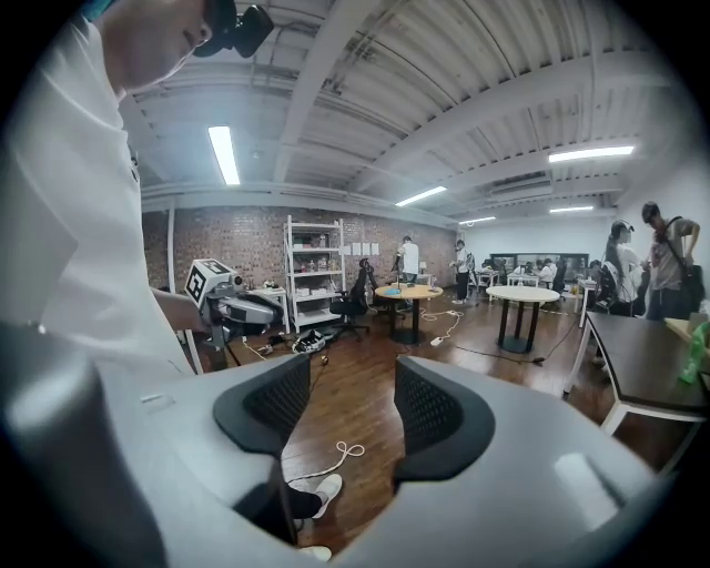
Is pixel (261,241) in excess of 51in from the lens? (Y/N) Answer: Y.
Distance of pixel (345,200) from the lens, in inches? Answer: 120.5in.
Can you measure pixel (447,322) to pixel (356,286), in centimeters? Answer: 168.7cm.
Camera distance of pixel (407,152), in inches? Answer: 69.3in.
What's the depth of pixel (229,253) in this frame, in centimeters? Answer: 219.2cm.
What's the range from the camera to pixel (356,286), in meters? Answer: 2.185m.
